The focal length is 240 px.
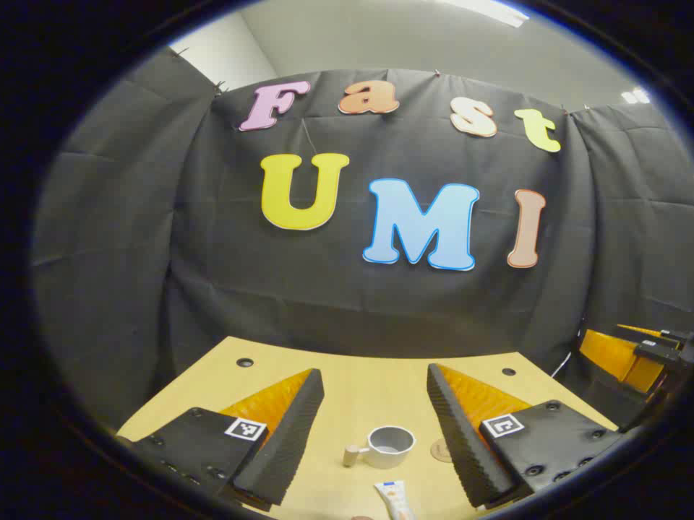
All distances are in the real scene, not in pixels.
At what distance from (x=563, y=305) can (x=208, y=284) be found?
1.52m

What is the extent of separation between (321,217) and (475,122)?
74.7 centimetres

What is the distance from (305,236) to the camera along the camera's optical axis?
811 mm

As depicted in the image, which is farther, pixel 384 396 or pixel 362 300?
pixel 362 300

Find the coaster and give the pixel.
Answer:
[442, 451]

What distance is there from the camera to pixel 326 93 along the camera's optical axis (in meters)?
0.74

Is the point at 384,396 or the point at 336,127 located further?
the point at 336,127

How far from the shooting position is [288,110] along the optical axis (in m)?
0.77

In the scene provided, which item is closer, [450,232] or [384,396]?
[384,396]

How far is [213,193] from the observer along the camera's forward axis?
844 millimetres

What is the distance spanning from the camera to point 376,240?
0.77 m

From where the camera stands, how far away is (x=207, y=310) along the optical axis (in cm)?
83.4

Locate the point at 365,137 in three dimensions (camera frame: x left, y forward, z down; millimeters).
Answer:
(-55, 739, -519)

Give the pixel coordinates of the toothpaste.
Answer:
[395, 500]

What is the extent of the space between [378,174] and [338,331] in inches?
25.70

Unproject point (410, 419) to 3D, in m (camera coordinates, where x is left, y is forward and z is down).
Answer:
(-0.133, 0.395, 0.426)

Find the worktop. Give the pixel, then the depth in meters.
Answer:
(360,390), 0.530 meters

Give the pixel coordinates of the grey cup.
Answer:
(389, 445)

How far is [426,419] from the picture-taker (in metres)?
0.39

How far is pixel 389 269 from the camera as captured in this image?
77.1 cm

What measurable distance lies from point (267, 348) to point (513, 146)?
1.31 meters
